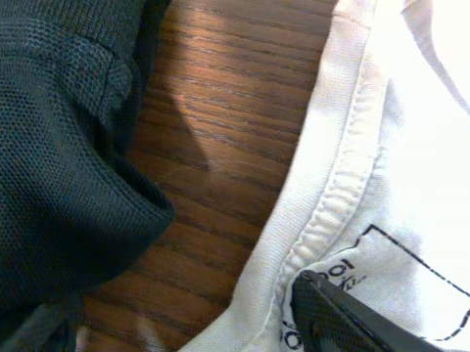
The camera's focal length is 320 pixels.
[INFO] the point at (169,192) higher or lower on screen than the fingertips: higher
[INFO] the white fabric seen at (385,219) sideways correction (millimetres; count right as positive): 60
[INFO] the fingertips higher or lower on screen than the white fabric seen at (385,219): lower
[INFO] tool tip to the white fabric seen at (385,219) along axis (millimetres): 9
